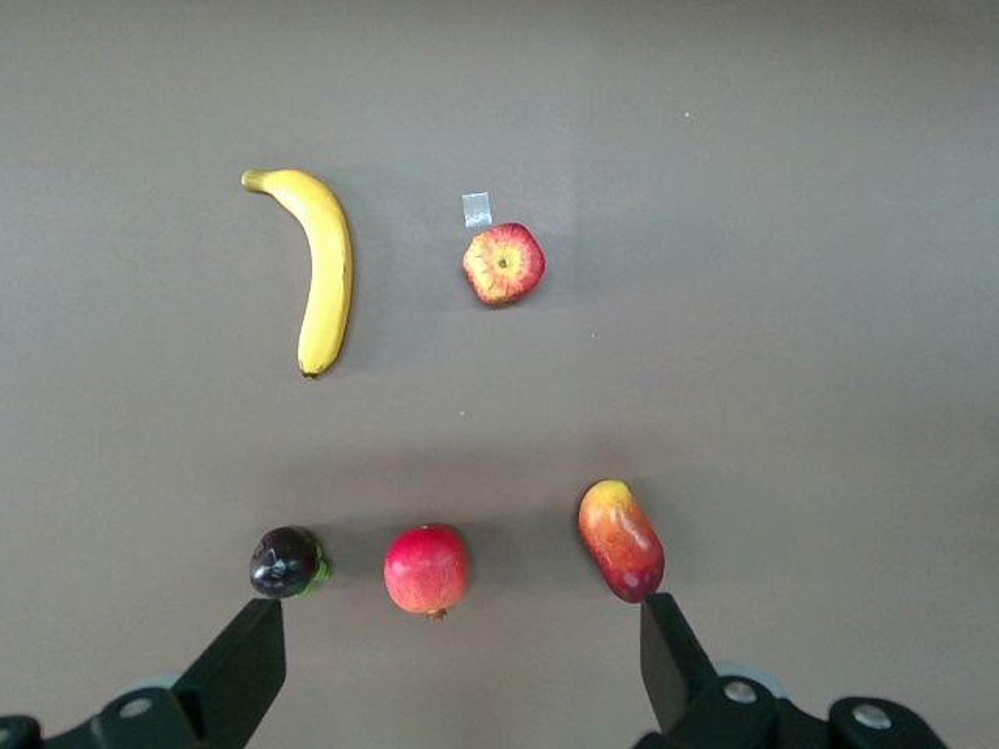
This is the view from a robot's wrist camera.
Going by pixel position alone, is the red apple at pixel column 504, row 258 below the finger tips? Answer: No.
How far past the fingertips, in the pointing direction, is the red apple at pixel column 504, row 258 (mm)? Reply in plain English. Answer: Depth-wise, along the approach, the red apple at pixel column 504, row 258 lies in front of the fingers by 377 millimeters.
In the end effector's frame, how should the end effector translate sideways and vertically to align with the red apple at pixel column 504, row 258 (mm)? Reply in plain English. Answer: The alignment correction needed for the red apple at pixel column 504, row 258 in the gripper's own frame is 10 millimeters right and 137 millimeters up.
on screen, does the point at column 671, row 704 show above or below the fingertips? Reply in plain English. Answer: The point at column 671, row 704 appears below the fingertips in the picture.
